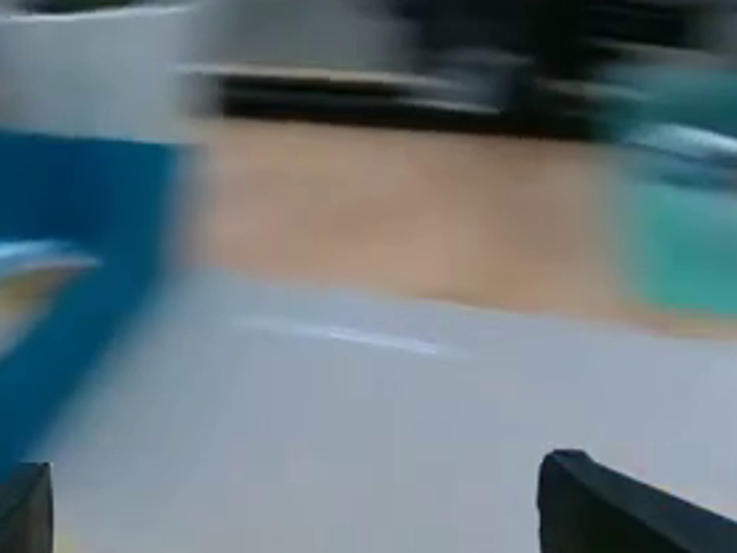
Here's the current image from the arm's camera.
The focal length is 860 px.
In terms of distance to the camera, which is greater: the point at (323, 381) or the point at (299, 214)? Answer: The point at (299, 214)
Camera-wise, the point at (1, 73) or the point at (554, 229), which is closer? Answer: The point at (1, 73)
What depth would a depth sensor at the camera report for the point at (160, 105)? Answer: Roughly 52.9 cm
What distance separates the point at (166, 237) from the camera? Answer: Roughly 49.2 cm
Please report the distance between the lens and the point at (437, 445). Answer: Roughly 37.6 cm
What's the as-the-crow-flies distance from the point at (166, 237) to the point at (160, 105)? Answer: Roughly 9.3 cm
